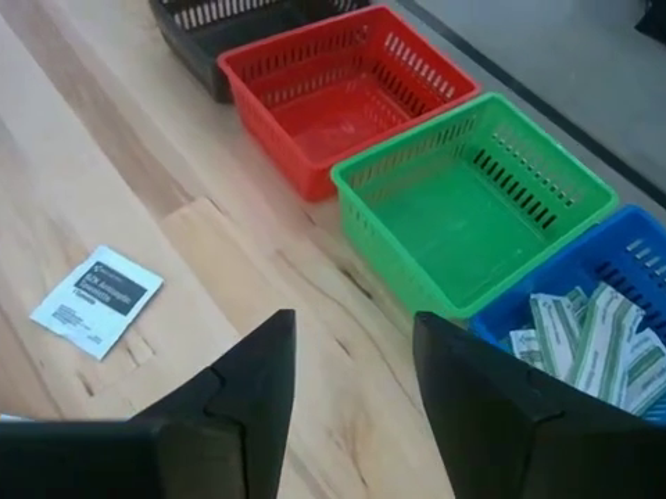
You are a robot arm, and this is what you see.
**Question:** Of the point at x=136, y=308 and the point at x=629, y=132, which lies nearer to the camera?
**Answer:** The point at x=136, y=308 is nearer the lens.

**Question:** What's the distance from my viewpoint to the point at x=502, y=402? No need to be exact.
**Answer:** 67 mm.

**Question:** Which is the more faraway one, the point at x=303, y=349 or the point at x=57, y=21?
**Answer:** The point at x=57, y=21 is farther.

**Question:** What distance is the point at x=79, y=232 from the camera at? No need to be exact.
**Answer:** Roughly 276 mm.

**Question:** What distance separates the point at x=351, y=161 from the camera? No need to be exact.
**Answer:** It's about 268 mm away.

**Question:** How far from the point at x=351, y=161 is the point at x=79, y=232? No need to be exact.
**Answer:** Just about 175 mm.

